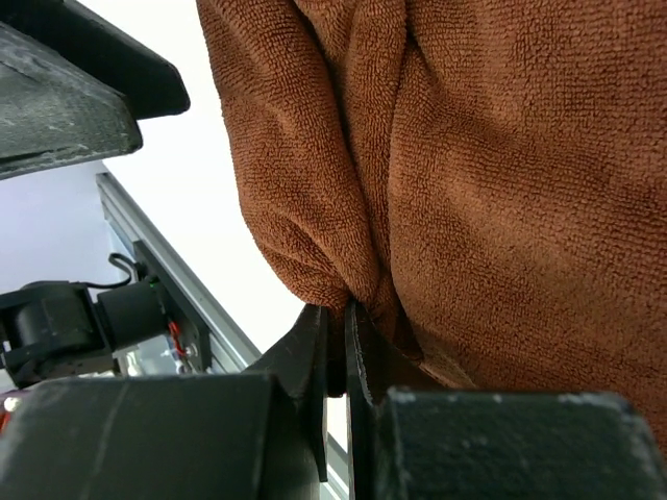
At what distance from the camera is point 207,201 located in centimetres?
30.0

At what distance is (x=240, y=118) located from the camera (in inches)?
4.80

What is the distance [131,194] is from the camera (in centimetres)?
49.2

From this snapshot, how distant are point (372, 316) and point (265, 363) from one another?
51 mm

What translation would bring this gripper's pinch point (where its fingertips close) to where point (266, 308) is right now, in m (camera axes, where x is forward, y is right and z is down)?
(0.122, -0.049, 0.017)

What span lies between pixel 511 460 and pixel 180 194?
0.353m

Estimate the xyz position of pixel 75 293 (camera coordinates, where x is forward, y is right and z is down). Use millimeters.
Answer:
(382, -251, 34)

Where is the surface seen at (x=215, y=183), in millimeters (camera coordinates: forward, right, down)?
(280, -87, -50)

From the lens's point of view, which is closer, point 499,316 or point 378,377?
point 378,377

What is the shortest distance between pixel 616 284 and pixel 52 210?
2.339 ft

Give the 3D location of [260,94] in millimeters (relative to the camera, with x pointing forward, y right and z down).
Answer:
(114, -23, -45)

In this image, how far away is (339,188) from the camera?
0.389 feet

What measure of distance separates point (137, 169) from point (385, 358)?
43.7cm

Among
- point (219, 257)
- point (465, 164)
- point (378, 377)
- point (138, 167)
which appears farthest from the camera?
point (138, 167)

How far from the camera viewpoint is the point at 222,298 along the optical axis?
0.332 metres

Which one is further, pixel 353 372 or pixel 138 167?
pixel 138 167

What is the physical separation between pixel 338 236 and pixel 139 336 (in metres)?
0.367

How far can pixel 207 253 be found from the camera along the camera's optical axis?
331 mm

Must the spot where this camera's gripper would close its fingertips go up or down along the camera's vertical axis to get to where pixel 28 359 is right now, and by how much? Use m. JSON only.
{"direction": "down", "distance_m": 0.069}

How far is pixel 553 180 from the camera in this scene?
89mm

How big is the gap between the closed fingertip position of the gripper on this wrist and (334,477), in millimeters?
158

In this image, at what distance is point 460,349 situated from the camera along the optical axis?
0.117 meters

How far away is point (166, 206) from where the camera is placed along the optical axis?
0.387m

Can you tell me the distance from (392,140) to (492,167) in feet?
0.098

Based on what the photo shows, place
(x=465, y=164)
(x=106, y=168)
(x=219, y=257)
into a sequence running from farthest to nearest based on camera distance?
(x=106, y=168)
(x=219, y=257)
(x=465, y=164)

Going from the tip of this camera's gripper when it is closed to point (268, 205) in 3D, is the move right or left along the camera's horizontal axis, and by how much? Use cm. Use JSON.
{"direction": "left", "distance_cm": 2.1}

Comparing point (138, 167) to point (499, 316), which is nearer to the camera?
point (499, 316)
